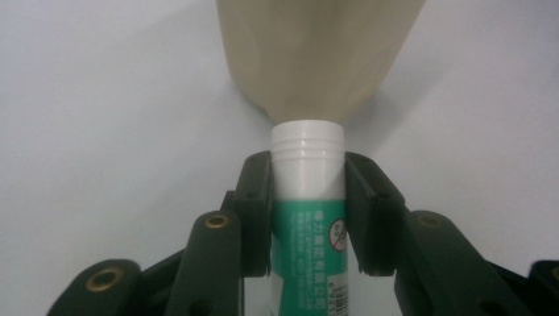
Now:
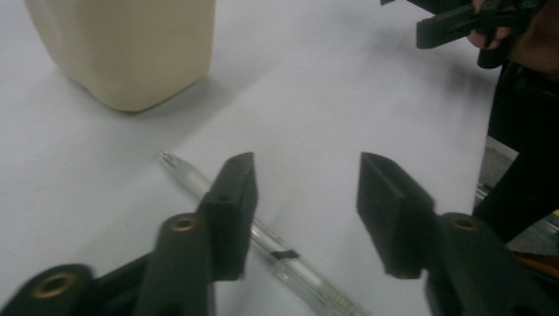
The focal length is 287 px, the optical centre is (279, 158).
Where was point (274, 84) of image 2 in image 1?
[450, 97]
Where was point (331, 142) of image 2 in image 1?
[528, 182]
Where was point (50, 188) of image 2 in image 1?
hidden
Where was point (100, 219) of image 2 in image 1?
hidden
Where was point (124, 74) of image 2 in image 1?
[314, 107]
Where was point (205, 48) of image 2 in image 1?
[388, 64]
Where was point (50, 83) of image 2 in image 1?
[226, 99]
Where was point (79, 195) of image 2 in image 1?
hidden
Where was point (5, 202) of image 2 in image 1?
hidden
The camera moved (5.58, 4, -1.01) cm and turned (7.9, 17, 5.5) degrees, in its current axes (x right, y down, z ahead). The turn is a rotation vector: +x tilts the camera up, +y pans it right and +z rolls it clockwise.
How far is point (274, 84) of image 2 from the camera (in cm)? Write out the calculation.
Match in image 1: (450, 97)
Lens distortion: small
With the camera's turn undone = (450, 97) rotated by (-7.9, -17, -5.5) degrees = (343, 132)
Disparity in x = 343 - 274 = 69 px
Pixels from centre = 343 - 279 = 64 px
Depth = (focal length * move right - pixels from centre * move ahead) / disparity = (287 * 5.58 - 64 * (-1.01)) / 69 = (1601.46 - (-64.64)) / 69 = 1666.1 / 69 = 24.1 cm
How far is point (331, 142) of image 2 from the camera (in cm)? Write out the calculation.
Match in image 1: (528, 182)
Lens distortion: small
With the camera's turn undone = (528, 182) rotated by (-7.9, -17, -5.5) degrees = (411, 198)
Disparity in x = 411 - 331 = 80 px
Pixels from centre = 411 - 279 = 132 px
Depth = (focal length * move right - pixels from centre * move ahead) / disparity = (287 * 5.58 - 132 * (-1.01)) / 80 = (1601.46 - (-133.32)) / 80 = 1734.78 / 80 = 21.7 cm
